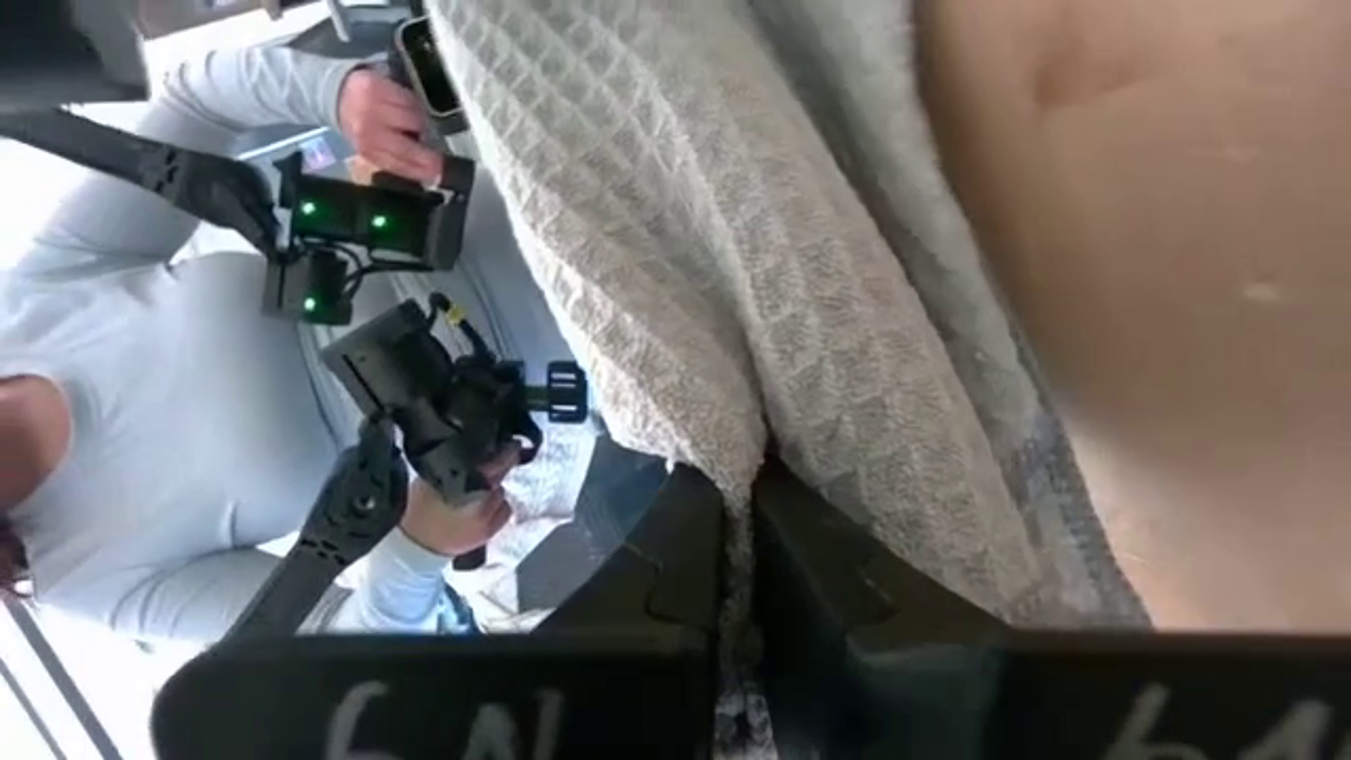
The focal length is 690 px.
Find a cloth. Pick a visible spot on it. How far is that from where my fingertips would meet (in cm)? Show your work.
Where the fingertips would meet: pixel (745, 500), depth ≈ 10.9 cm
Cloth: pixel (659, 125), depth ≈ 10.4 cm
Forward = object depth - fingertip depth = 10.4 - 10.9 = -0.5 cm
Right of the fingertips ≈ -1.3 cm
Down from the fingertips ≈ -5.7 cm
Distance = √(forward² + right² + down²) = √((-0.5)² + (-1.3)² + (-5.7)²) = 5.9 cm
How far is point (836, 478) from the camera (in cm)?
9.1
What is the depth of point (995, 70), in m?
0.106
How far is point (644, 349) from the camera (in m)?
0.098
